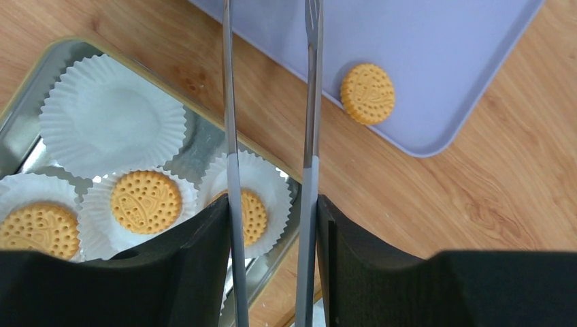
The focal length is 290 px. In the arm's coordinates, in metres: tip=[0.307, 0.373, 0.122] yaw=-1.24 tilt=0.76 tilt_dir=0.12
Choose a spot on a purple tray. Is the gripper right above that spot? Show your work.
Purple tray: at (439, 42)
Spot straight below the gripper: (257, 174)
Error right in the picture ≈ 0.157 m
Error up in the picture ≈ 0.108 m
Picture right, in the arm's axes = (cos(yaw), sin(yaw)) = (cos(-1.24), sin(-1.24)) = (0.325, -0.946)
Picture up, in the arm's axes = (-sin(yaw), cos(yaw)) = (0.946, 0.325)
Move = error right × picture right + error up × picture up = 0.157 × (0.325, -0.946) + 0.108 × (0.946, 0.325) = (0.153, -0.113) m
Goal = tip + move = (0.307, 0.373) + (0.153, -0.113) = (0.460, 0.260) m
Distance to move = √(0.153² + (-0.113)²) = 0.190 m
Lined up (within 0.02 m)? 0.190 ≥ 0.02, so no
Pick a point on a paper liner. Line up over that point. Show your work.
Paper liner: at (113, 120)
Spot straight below the gripper: (257, 174)
Error right in the picture ≈ -0.101 m
Error up in the picture ≈ 0.040 m
Picture right, in the arm's axes = (cos(yaw), sin(yaw)) = (cos(-1.24), sin(-1.24)) = (0.325, -0.946)
Picture up, in the arm's axes = (-sin(yaw), cos(yaw)) = (0.946, 0.325)
Move = error right × picture right + error up × picture up = -0.101 × (0.325, -0.946) + 0.040 × (0.946, 0.325) = (0.005, 0.109) m
Goal = tip + move = (0.307, 0.373) + (0.005, 0.109) = (0.312, 0.482) m
Distance to move = √(0.005² + 0.109²) = 0.109 m
Already lined up (within 0.02 m)? 0.109 ≥ 0.02, so no
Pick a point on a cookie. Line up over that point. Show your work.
Cookie: at (367, 91)
Spot straight below the gripper: (257, 174)
Error right in the picture ≈ 0.084 m
Error up in the picture ≈ 0.064 m
Picture right, in the arm's axes = (cos(yaw), sin(yaw)) = (cos(-1.24), sin(-1.24)) = (0.325, -0.946)
Picture up, in the arm's axes = (-sin(yaw), cos(yaw)) = (0.946, 0.325)
Move = error right × picture right + error up × picture up = 0.084 × (0.325, -0.946) + 0.064 × (0.946, 0.325) = (0.088, -0.059) m
Goal = tip + move = (0.307, 0.373) + (0.088, -0.059) = (0.395, 0.314) m
Distance to move = √(0.088² + (-0.059)²) = 0.106 m
Already lined up (within 0.02 m)? 0.106 ≥ 0.02, so no
